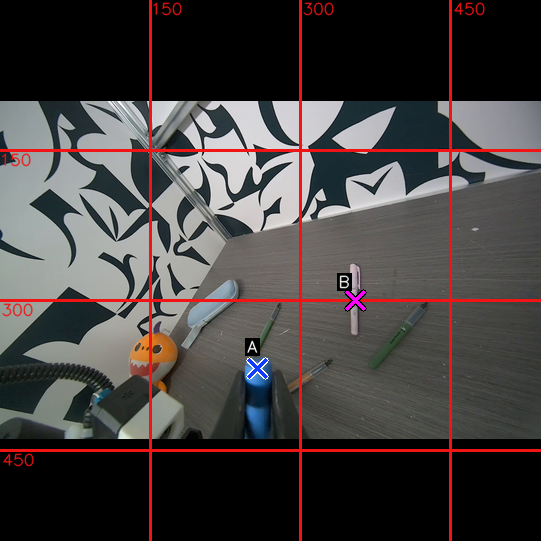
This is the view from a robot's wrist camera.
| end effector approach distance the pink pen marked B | 221 mm |
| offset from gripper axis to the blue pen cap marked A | left by 2 mm, up by 14 mm |
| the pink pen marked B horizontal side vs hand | right |
